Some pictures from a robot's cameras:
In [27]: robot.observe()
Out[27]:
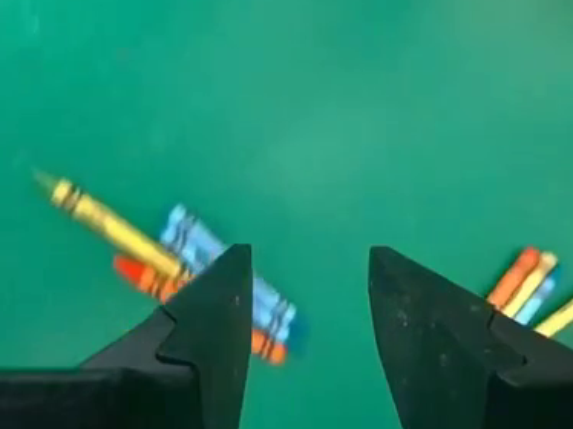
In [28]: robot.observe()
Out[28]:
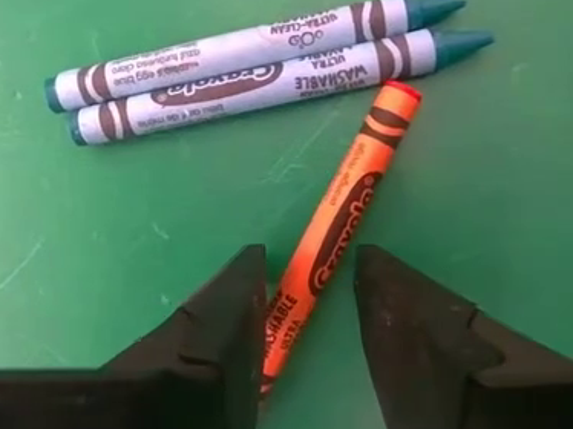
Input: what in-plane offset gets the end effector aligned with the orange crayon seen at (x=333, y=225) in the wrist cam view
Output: 0.3 centimeters to the right and 1.2 centimeters up, then it's aligned.
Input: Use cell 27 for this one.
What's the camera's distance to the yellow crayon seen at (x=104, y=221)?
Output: 22.3 centimeters or so.
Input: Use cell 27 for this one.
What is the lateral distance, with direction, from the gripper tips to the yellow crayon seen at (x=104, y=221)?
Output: Close to 8.4 centimeters to the left.
